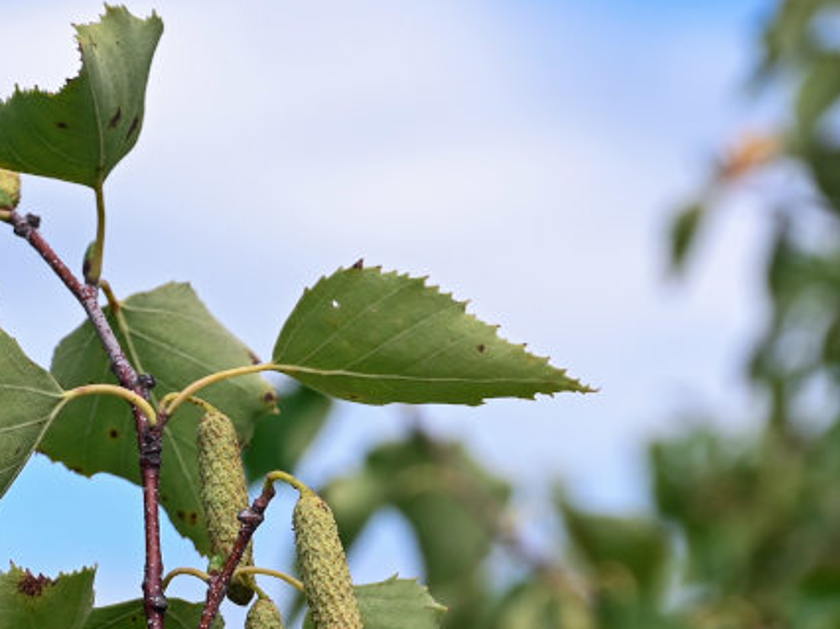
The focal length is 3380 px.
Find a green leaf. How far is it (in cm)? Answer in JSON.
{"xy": [403, 346], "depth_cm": 44.5}
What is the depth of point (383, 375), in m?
0.448
